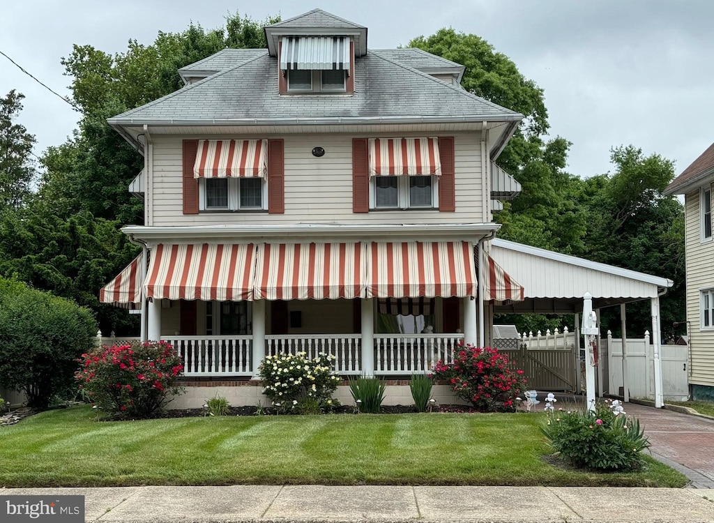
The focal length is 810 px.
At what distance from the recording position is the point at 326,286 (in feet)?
54.4

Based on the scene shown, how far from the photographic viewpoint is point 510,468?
10.1 metres

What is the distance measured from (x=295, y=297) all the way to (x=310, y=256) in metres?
1.10

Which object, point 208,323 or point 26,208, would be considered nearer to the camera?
point 208,323

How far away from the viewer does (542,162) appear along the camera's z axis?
125 ft

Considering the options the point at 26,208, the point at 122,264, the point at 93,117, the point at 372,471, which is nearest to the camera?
the point at 372,471

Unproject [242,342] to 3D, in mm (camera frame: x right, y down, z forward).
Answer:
(-2520, 1769, 17719)

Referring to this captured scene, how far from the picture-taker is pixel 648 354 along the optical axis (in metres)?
22.8

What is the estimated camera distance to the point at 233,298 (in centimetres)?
1650

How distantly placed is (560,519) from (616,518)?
567 millimetres

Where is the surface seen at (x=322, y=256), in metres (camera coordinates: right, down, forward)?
(-0.73, -0.10, 17.16)

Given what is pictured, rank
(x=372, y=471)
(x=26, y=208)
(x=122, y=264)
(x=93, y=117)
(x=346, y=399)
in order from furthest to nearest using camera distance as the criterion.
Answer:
(x=26, y=208), (x=93, y=117), (x=122, y=264), (x=346, y=399), (x=372, y=471)

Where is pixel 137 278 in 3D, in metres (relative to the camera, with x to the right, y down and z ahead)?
(-4.88, 0.38, 17.88)

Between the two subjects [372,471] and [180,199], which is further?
[180,199]

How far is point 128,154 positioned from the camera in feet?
102

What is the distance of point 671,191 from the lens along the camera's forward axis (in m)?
25.4

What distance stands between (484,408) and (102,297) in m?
8.47

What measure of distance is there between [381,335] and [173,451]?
6.80 m

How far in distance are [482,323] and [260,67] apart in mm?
8427

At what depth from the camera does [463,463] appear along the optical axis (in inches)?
407

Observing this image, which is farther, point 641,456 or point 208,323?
point 208,323

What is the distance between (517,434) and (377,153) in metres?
7.70

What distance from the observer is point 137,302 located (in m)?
18.4
